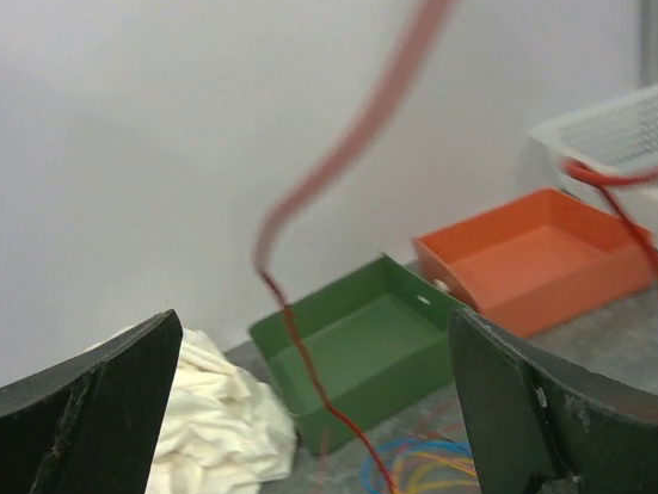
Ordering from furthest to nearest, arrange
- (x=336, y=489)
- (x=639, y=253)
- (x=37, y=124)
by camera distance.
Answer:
1. (x=37, y=124)
2. (x=639, y=253)
3. (x=336, y=489)

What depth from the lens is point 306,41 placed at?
56.9 centimetres

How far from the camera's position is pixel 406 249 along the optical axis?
2.335 ft

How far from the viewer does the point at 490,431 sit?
0.370 feet

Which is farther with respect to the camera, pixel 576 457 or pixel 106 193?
pixel 106 193

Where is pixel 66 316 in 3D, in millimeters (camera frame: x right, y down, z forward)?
(-335, 89, 582)

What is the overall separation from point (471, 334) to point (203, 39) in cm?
51.5

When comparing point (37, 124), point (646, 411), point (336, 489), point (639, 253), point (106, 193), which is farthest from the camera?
point (106, 193)

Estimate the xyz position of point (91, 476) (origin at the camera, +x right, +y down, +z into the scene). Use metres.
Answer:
(-0.046, 0.045, 0.088)

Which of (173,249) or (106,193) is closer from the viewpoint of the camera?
(106,193)

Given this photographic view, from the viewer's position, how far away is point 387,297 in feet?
2.02

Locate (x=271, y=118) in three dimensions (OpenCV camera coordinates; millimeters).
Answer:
(-71, -159, 586)

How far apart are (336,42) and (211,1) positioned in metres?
0.15

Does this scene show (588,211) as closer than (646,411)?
No

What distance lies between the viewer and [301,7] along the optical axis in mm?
556

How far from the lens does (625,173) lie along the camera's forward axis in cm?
71.3

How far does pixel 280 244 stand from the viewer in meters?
0.64

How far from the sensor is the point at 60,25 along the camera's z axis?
486 millimetres

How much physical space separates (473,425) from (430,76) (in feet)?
1.92

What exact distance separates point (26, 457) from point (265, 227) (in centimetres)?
56.5

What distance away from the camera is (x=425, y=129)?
2.153 ft

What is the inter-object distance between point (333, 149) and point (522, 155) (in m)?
0.30

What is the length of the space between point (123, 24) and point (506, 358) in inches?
21.52
